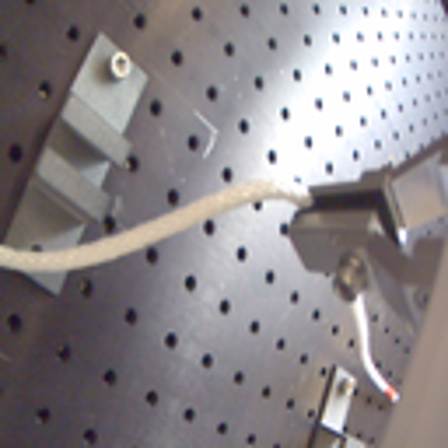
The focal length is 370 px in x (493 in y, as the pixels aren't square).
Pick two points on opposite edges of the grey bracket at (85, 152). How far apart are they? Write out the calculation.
Real size ≈ 3.0 cm
Edge pixels: (47, 136), (112, 164)
Size in pixels = √((112 - 47)² + (164 - 136)²) = 71 px
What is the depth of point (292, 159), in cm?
22.9
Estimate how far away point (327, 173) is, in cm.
25.1
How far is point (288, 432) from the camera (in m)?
0.23
